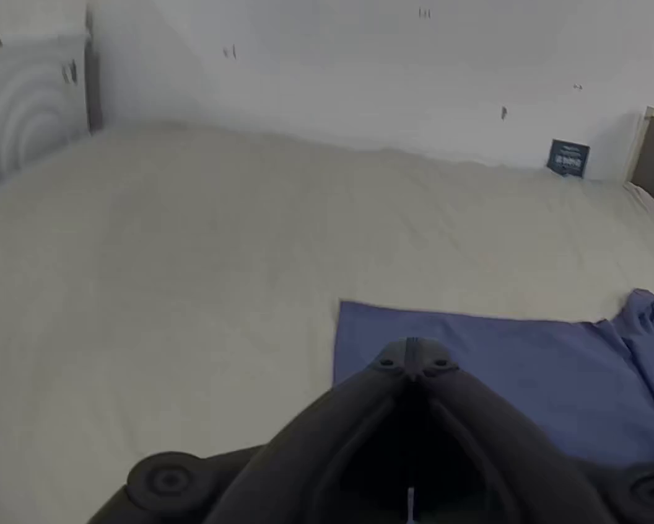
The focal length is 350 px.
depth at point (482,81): 967 mm
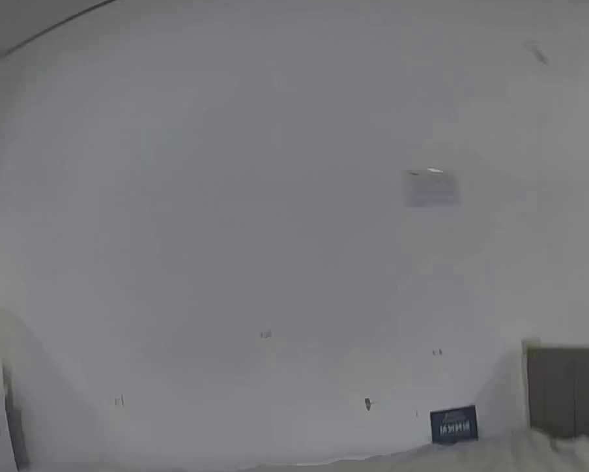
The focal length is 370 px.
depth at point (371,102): 1536 mm
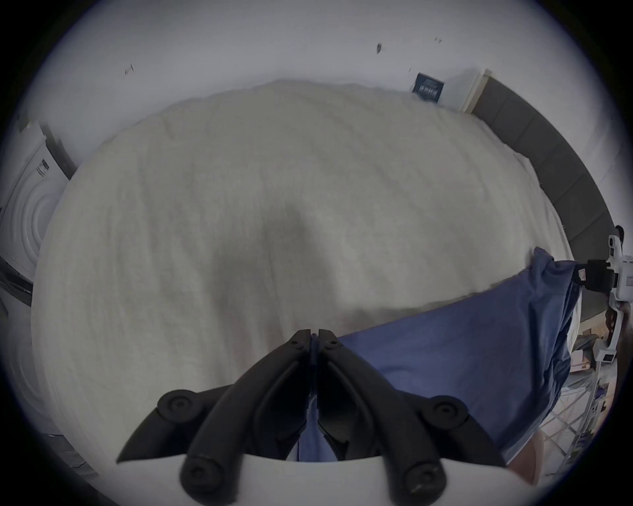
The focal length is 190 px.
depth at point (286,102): 346 mm
